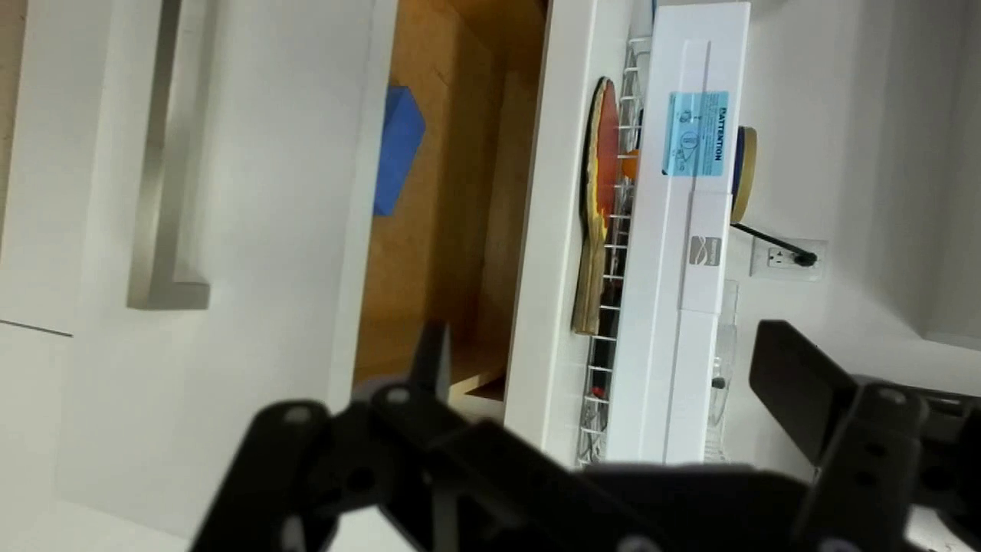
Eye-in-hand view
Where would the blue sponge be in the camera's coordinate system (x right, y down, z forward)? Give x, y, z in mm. [-77, -126, 477]
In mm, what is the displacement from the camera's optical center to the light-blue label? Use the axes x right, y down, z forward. [223, -184, 619]
